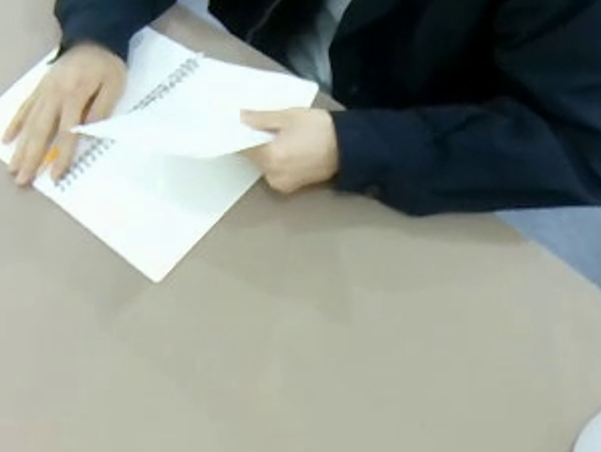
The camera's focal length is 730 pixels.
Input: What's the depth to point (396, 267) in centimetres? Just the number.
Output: 64
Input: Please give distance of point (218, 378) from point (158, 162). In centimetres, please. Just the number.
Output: 22
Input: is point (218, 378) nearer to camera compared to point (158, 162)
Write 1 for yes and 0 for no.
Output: 1
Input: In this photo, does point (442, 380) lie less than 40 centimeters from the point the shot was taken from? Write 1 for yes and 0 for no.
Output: 0
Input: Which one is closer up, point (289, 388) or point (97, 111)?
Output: point (289, 388)
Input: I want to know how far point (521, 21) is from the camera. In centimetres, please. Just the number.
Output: 61
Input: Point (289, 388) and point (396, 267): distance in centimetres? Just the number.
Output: 14
